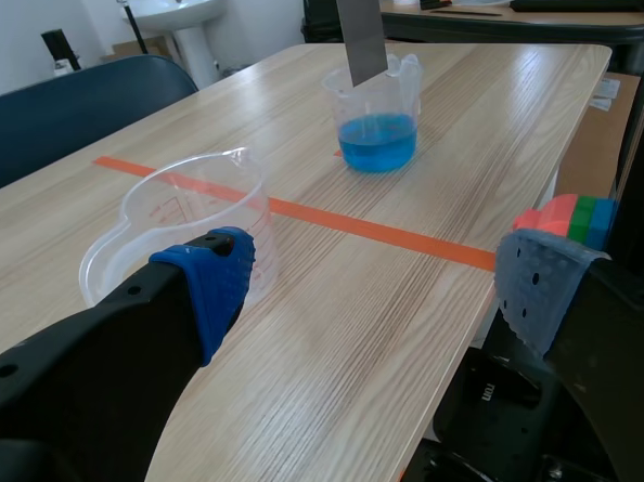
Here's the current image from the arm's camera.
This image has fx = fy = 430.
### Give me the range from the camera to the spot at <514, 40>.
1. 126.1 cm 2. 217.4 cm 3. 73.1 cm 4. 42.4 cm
3. 73.1 cm

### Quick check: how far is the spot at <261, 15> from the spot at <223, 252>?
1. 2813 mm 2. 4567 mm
1. 2813 mm

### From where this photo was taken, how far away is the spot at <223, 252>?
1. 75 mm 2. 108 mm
2. 108 mm

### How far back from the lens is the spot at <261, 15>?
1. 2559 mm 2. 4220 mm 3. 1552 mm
1. 2559 mm

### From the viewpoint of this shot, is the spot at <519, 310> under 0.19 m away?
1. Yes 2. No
1. Yes

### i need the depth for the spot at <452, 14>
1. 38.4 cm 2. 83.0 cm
2. 83.0 cm

